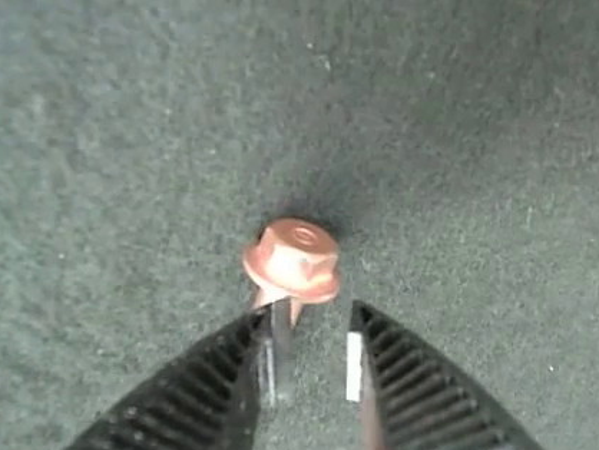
Q1. From where this photo was taken, how far away is the copper bolt @ 291,262? Roughly is fine.
A1. 14 cm.

Q2. Which one's further back, the spot at pixel 422,443 or the spot at pixel 227,221?
A2. The spot at pixel 227,221.

Q3. What's the camera depth reading for the spot at pixel 49,185? Roughly is fine.
A3. 13 cm.

Q4. What's the distance to the spot at pixel 539,284 from the camera position? Roughly is fine.
A4. 17 cm.

Q5. What's the range from the camera to the spot at pixel 208,185? Roughly is fine.
A5. 13 cm.

Q6. Less than 40 cm between the lens and the spot at pixel 519,270? Reply YES or NO.
A6. YES.

Q7. how far is the copper bolt @ 291,262 from the spot at pixel 539,284 in real life
Roughly is fine.
A7. 8 cm.

